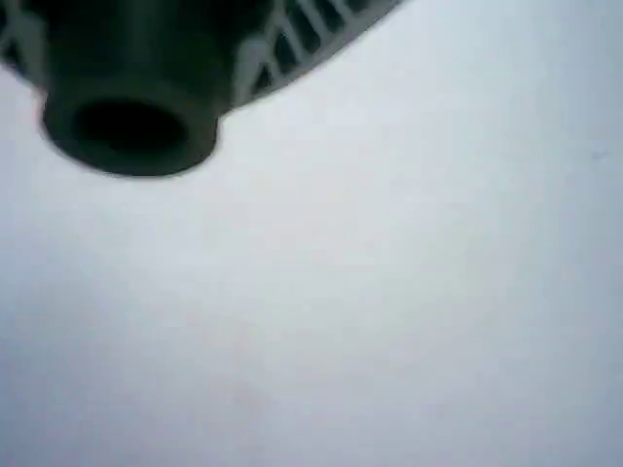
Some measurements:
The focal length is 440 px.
camera depth of point (x=607, y=314)	0.22 m
more remote of point (x=154, y=436) and point (x=271, y=137)	point (x=154, y=436)
point (x=140, y=377) depth	0.21 m
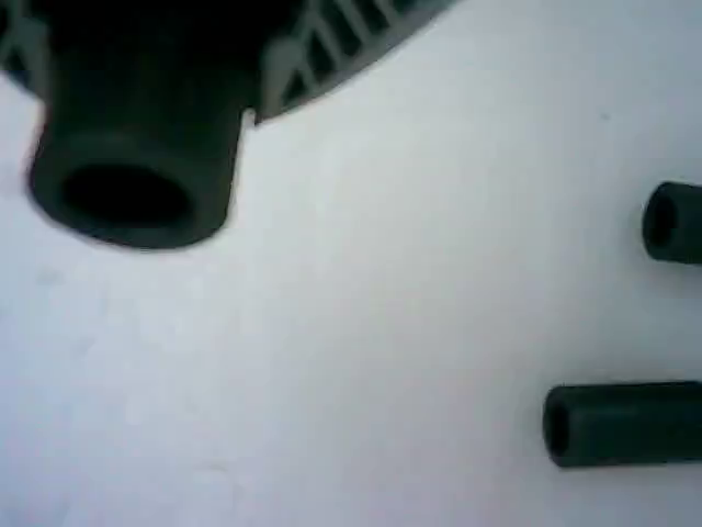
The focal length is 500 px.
camera depth of point (x=283, y=234)	0.25 m
point (x=547, y=176) depth	0.24 m
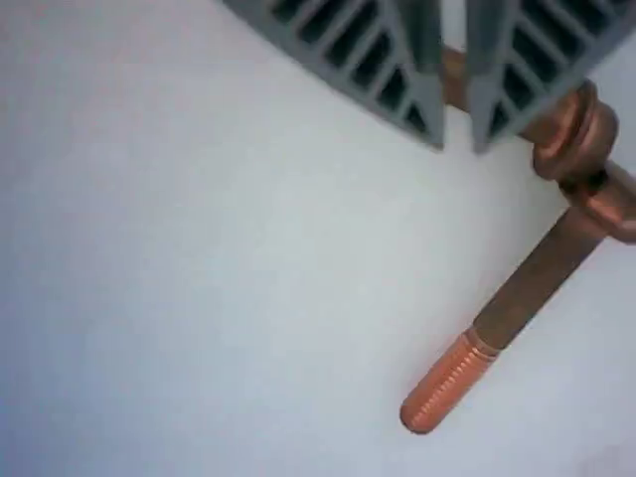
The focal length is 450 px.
camera depth of point (x=327, y=285)	0.20 m
point (x=103, y=328) depth	0.20 m
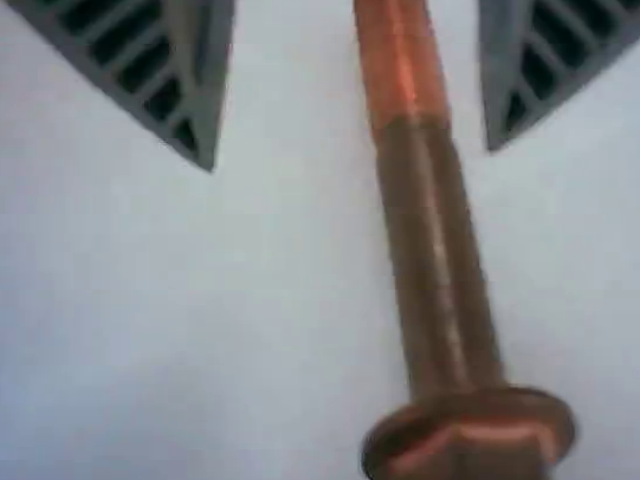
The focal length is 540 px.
camera depth of point (x=243, y=209)	0.15 m
point (x=492, y=220) depth	0.15 m
